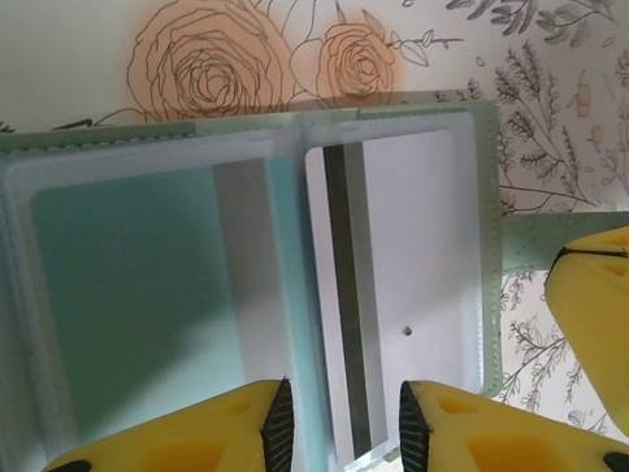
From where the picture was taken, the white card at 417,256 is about 5.9 inches away.
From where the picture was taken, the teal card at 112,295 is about 3.9 inches away.
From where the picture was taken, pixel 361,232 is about 5.3 inches away.
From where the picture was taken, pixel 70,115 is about 3.9 inches away.
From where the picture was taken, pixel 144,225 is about 4.0 inches away.
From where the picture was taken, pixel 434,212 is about 6.0 inches away.
